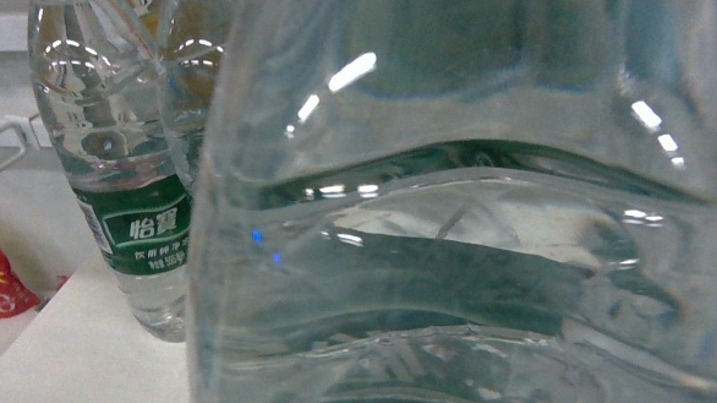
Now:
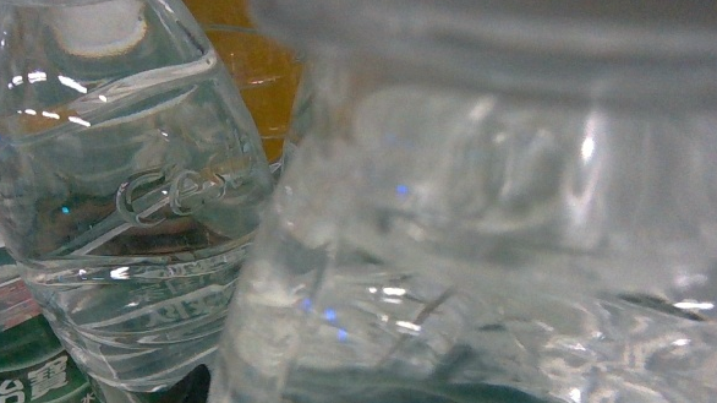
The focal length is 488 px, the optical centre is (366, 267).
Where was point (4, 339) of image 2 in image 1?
[147, 191]
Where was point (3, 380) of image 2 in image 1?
[143, 218]
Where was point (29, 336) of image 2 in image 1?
[160, 191]
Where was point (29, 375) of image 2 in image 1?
[157, 217]
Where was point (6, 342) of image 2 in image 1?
[148, 193]
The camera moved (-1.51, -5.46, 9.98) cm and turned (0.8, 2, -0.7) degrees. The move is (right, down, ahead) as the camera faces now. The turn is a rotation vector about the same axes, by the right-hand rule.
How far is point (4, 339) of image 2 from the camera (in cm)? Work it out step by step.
In image 1: (147, 191)
Lens distortion: small
With the camera's turn undone = (147, 191) rotated by (-0.8, -2, 0.7) degrees = (128, 194)
Parallax in y = 194 - 339 = -145 px
Pixels from centre = 194 - 267 = -73 px
Depth = (focal length * move down - pixels from centre * move ahead) / parallax = (488 * (-5.46) - (-73) * 9.98) / (-145) = (-2664.48 - (-728.54)) / (-145) = -1935.94 / (-145) = 13.4 cm
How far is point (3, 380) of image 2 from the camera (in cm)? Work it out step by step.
In image 1: (143, 218)
Lens distortion: small
With the camera's turn undone = (143, 218) rotated by (-0.8, -2, 0.7) degrees = (123, 221)
Parallax in y = 221 - 380 = -159 px
Pixels from centre = 221 - 267 = -46 px
Depth = (focal length * move down - pixels from centre * move ahead) / parallax = (488 * (-5.46) - (-46) * 9.98) / (-159) = (-2664.48 - (-459.08)) / (-159) = -2205.4 / (-159) = 13.9 cm
